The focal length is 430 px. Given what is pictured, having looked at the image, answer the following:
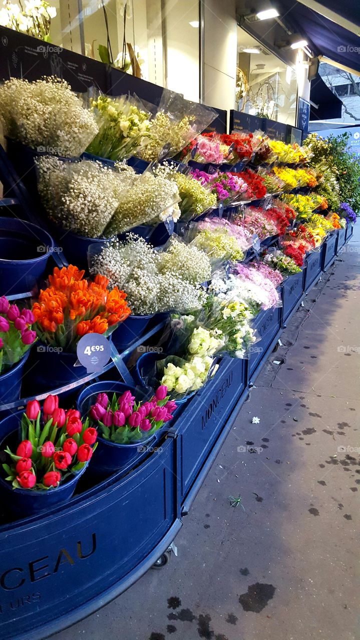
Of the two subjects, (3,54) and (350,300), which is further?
(350,300)

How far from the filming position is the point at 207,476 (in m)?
2.40

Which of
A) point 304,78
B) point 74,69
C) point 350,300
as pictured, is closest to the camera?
point 74,69

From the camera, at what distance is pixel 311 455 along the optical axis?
102 inches

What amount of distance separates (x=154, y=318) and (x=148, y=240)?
399 mm

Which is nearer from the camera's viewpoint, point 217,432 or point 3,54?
point 3,54

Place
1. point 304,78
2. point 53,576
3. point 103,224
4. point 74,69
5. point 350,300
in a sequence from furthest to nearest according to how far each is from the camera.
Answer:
1. point 304,78
2. point 350,300
3. point 74,69
4. point 103,224
5. point 53,576

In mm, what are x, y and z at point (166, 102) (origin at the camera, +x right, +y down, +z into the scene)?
(-77, -1236, 2453)

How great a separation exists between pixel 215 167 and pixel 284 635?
8.77ft

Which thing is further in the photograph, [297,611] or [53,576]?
[297,611]

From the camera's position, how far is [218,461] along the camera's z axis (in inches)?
99.6

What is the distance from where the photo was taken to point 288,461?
2.54 meters

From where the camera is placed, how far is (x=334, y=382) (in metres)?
3.56

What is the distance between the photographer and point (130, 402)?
1.48 m

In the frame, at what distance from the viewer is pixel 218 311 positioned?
2221 mm

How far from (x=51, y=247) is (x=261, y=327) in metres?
2.32

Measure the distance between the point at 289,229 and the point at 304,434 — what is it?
2484 mm

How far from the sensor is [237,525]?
206 cm

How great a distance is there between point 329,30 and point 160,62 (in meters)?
3.02

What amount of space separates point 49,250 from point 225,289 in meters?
1.29

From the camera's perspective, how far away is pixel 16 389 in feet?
4.29

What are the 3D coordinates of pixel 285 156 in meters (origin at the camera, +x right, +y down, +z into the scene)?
(1.19, -1.84, 4.87)

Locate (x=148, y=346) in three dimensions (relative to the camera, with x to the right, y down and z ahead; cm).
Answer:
(-14, 12, 199)
